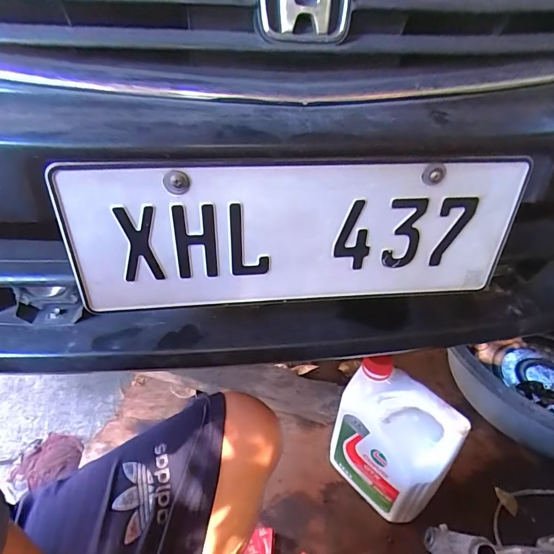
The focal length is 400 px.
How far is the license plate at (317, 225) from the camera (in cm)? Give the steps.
Edges: (63, 238), (510, 228)
Real size ≈ 38.6 cm
Size in pixels = √((510 - 63)² + (238 - 228)²) = 447 px
Depth = focal length × real size / size in pixels = 400 × 38.6 / 447 = 34.5 cm
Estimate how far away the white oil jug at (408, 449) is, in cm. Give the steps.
Edges: (340, 398), (443, 480)
Real size ≈ 21.6 cm
Size in pixels = √((443 - 340)² + (480 - 398)²) = 132 px
Depth = focal length × real size / size in pixels = 400 × 21.6 / 132 = 65.5 cm
